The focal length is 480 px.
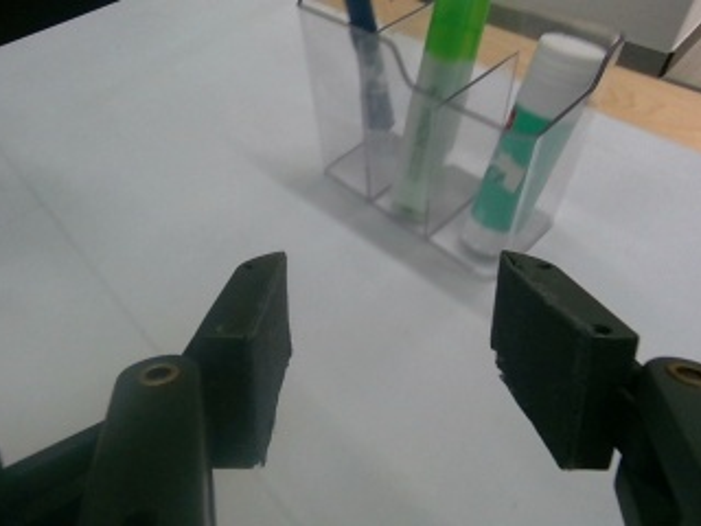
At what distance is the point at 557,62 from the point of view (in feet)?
0.633

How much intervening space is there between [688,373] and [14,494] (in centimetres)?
8.9

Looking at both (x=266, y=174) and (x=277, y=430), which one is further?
(x=266, y=174)

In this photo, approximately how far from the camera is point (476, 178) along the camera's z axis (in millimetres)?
197

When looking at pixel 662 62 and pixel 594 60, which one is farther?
pixel 662 62

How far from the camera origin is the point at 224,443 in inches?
2.95

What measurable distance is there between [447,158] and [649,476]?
0.155 metres

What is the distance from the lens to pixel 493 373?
203 millimetres

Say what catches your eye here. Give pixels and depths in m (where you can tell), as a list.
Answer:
- clear plastic organiser [526,84]
- green marker [439,93]
- blue-capped pen [373,75]: 0.203 m
- white-capped glue stick [522,150]: 0.173 m

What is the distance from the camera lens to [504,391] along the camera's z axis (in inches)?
7.78

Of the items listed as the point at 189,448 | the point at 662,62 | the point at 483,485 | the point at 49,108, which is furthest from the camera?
the point at 662,62

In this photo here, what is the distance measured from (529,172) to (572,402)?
126 millimetres

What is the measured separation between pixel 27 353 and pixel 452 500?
0.668 feet

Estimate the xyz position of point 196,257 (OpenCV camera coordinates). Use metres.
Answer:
(-0.083, -0.003, 0.257)

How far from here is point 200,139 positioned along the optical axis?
32.3 centimetres

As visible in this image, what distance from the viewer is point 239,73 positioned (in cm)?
37.4

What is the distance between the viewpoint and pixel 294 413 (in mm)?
199

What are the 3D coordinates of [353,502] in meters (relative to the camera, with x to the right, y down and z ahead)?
(0.001, 0.089, 0.176)
